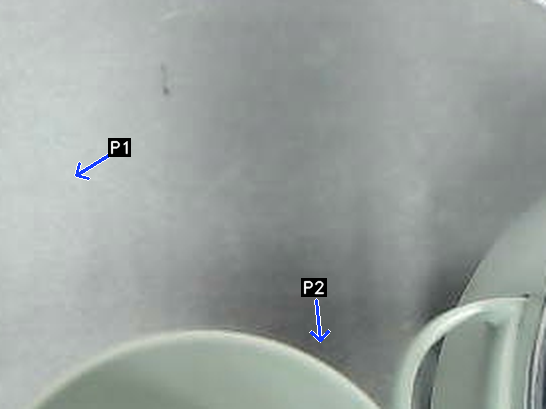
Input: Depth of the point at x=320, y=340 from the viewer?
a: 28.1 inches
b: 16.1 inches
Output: b
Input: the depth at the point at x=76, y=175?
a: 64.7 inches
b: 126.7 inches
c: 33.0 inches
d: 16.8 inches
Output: d
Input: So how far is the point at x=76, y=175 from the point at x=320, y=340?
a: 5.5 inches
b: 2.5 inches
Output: a
